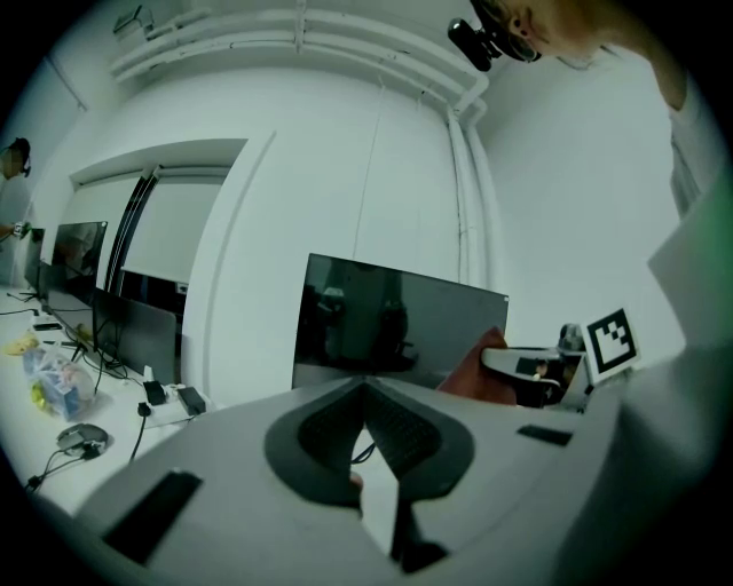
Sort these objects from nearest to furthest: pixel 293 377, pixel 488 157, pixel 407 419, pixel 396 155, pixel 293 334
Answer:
pixel 407 419 → pixel 293 377 → pixel 293 334 → pixel 396 155 → pixel 488 157

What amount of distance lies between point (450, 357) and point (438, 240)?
0.549 metres

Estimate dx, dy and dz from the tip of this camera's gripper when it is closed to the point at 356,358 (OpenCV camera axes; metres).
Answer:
(-0.025, 0.094, 0.262)

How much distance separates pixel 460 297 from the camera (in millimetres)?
434

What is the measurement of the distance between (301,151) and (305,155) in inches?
1.10

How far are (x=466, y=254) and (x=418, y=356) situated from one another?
22.45 inches

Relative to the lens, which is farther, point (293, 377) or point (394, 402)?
point (293, 377)

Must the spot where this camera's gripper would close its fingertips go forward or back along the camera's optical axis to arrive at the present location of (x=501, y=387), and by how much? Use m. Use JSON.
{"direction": "forward", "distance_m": 0.065}

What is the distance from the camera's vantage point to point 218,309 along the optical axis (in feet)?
1.591

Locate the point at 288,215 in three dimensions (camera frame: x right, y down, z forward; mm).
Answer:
(-283, -289, 581)

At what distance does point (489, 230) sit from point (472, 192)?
229mm

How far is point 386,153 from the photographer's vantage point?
73.4cm

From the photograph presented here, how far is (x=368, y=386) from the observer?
0.319 feet

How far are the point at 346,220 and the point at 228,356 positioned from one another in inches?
25.78

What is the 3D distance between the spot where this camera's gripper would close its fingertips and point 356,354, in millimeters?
277

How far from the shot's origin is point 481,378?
193 millimetres

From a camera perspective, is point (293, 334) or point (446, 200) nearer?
point (293, 334)

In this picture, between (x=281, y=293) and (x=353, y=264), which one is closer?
(x=353, y=264)

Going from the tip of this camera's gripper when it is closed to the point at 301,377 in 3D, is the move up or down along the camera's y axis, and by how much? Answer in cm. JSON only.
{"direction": "down", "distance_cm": 13.1}

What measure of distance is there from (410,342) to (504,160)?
1.475 m

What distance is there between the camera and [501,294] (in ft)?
1.531

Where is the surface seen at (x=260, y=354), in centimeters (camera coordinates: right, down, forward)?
(-34.7, 20.5, 51.2)

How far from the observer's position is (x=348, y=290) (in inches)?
14.74

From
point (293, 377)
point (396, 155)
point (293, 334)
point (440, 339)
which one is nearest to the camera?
point (293, 377)

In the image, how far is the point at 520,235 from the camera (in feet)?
2.563

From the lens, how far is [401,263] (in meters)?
0.689

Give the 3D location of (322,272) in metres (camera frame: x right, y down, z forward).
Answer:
(-0.090, -0.044, 0.364)
